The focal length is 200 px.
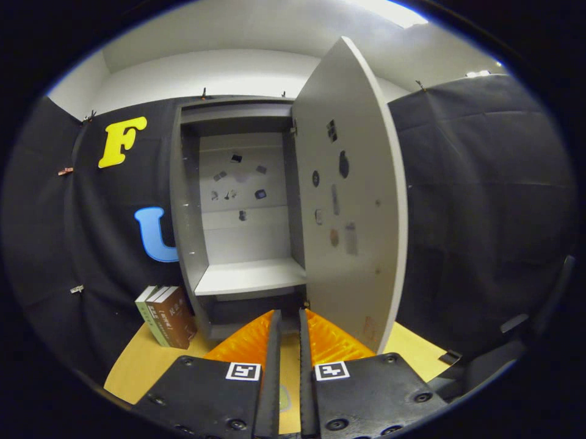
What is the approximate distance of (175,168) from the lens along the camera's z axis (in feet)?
1.449

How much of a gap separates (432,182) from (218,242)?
103.0cm

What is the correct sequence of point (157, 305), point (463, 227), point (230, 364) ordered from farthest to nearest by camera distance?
1. point (463, 227)
2. point (157, 305)
3. point (230, 364)

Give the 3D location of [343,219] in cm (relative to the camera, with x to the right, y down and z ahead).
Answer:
(8.1, 0.0, 31.3)

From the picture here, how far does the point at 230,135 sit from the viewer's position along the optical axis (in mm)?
707

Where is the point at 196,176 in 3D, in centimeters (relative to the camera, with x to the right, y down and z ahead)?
(-34.7, -18.2, 65.4)

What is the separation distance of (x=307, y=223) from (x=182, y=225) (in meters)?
0.323

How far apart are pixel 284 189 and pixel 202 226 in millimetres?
360

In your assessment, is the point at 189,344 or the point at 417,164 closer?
the point at 189,344

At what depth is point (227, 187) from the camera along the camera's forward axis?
0.732 metres

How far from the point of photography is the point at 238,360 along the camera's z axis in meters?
0.078

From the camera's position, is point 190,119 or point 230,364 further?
point 190,119

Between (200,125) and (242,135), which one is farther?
(242,135)

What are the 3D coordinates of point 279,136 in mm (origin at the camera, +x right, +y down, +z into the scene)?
(-53, -394, 765)

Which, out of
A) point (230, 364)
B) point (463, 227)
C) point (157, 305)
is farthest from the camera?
point (463, 227)

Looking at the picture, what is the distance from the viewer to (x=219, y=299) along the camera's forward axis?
2.400 ft

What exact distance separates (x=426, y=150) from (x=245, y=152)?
2.856 feet

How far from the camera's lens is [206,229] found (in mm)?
718

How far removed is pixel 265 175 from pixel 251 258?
38.2cm

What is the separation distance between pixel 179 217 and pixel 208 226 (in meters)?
0.275

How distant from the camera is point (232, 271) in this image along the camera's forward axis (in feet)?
2.101

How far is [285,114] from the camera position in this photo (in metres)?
0.561

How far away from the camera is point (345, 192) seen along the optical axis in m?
0.304
